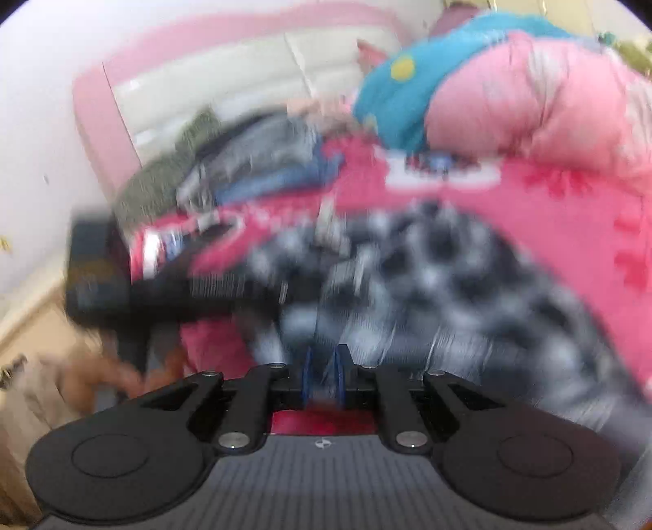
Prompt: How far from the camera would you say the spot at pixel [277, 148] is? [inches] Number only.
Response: 21.8

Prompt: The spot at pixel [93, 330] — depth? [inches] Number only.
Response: 6.5

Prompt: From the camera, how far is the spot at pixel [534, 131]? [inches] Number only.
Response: 14.8

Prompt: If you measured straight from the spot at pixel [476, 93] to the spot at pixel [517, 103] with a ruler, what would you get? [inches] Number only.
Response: 2.8

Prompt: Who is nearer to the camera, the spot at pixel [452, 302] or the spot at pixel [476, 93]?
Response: spot at pixel [452, 302]

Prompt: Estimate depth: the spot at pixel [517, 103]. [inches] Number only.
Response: 14.1

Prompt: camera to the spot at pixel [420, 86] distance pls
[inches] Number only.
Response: 18.7

